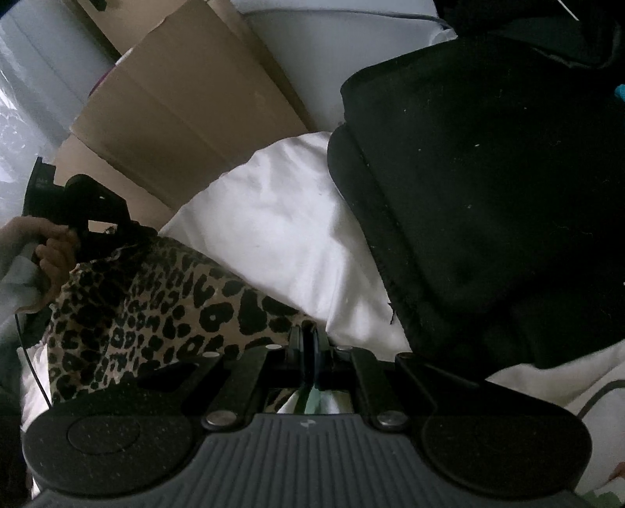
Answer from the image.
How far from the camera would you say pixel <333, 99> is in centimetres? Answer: 27.4 centimetres
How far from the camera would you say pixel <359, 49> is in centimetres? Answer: 22.0 centimetres
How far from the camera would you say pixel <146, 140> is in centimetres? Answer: 30.1 centimetres
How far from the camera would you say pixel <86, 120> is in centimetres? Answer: 23.9 centimetres
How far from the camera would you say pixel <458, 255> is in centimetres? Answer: 12.3 centimetres
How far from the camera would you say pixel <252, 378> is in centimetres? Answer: 7.4 centimetres
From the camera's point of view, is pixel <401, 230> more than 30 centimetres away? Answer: no
